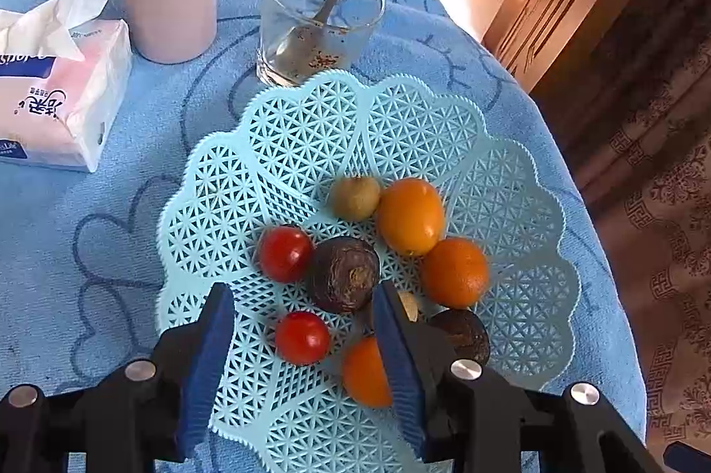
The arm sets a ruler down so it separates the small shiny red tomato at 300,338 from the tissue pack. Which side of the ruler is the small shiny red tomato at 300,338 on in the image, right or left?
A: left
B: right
B
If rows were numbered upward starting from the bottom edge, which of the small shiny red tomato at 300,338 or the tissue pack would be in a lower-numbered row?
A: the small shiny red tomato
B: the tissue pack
A
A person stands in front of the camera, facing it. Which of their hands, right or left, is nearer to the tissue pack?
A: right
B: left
A
